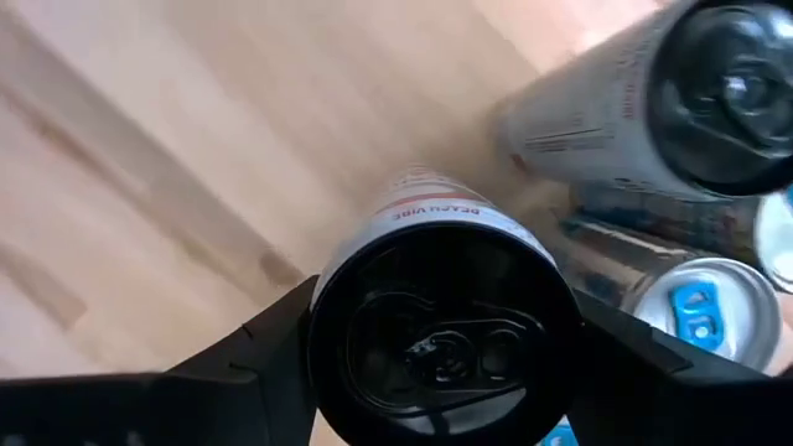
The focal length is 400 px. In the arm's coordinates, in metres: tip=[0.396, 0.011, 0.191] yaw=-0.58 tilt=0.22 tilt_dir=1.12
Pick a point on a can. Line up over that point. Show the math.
Can: pixel (439, 335)
Spot straight below the gripper: (442, 291)
Offset right in the image ≈ -0.003 m
Offset up in the image ≈ 0.001 m
Image right, in the arm's axes = (cos(yaw), sin(yaw)) = (cos(-0.58), sin(-0.58)) = (0.836, -0.548)
Image up, in the arm's axes = (-sin(yaw), cos(yaw)) = (0.548, 0.836)
Move = offset right × image right + offset up × image up = -0.003 × (0.836, -0.548) + 0.001 × (0.548, 0.836) = (-0.002, 0.002) m
New position = tip + move = (0.396, 0.011) + (-0.002, 0.002) = (0.394, 0.013) m
Distance to move = √((-0.002)² + 0.002²) = 0.003 m
Lined up before the move (within 0.02 m)? 0.003 < 0.02, so yes
